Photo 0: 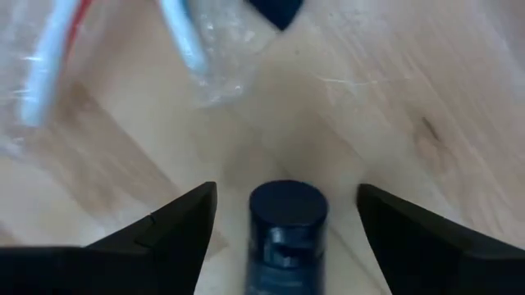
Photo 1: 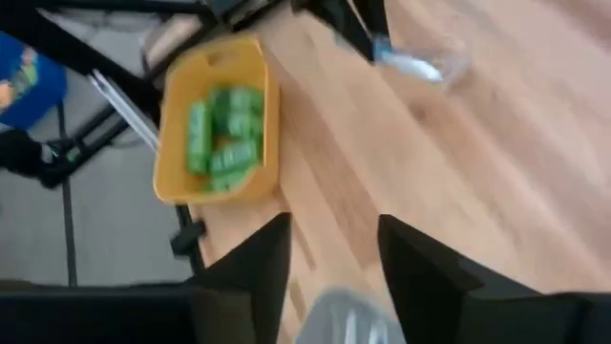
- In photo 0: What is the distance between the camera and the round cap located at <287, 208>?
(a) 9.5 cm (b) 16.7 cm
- (a)
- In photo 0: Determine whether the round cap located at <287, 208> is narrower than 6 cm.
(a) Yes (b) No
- (a)
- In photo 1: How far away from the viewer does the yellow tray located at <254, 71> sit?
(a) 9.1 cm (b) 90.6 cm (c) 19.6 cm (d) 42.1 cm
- (d)
